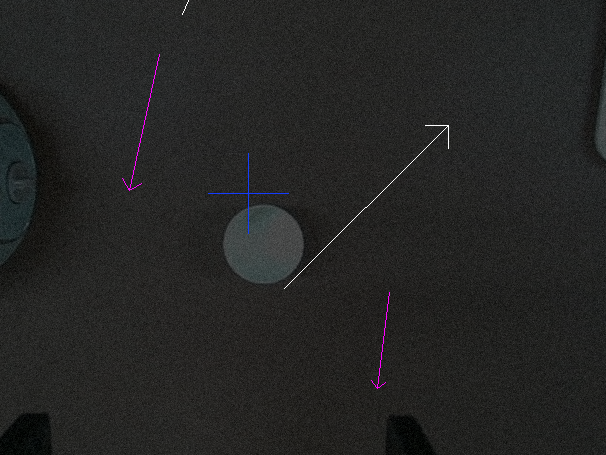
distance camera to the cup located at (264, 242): 0.54 meters
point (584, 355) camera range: 0.66 meters
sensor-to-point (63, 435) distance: 0.66 meters
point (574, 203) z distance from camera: 0.64 meters
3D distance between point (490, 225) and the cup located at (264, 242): 0.26 meters
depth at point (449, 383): 0.66 meters
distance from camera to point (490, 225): 0.64 meters
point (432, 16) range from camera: 0.60 meters
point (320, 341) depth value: 0.65 meters
